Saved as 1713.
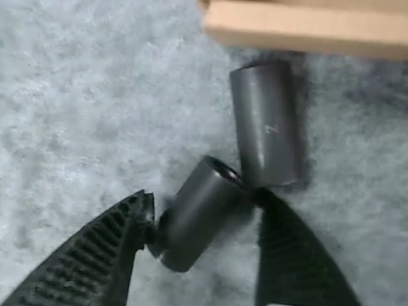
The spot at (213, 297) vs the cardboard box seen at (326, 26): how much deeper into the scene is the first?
2.1 in

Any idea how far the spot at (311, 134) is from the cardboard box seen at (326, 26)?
1.8 in

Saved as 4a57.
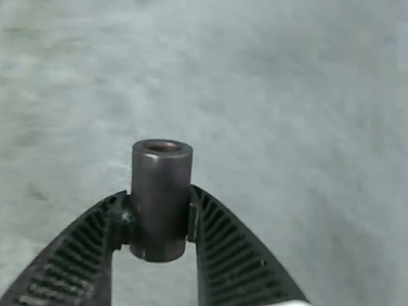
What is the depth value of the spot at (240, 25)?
9.3 in

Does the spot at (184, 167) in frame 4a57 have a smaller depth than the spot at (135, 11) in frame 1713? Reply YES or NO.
YES

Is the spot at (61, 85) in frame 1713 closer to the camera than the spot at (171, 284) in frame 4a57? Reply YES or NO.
YES

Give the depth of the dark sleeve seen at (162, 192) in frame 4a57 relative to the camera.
4.6 in

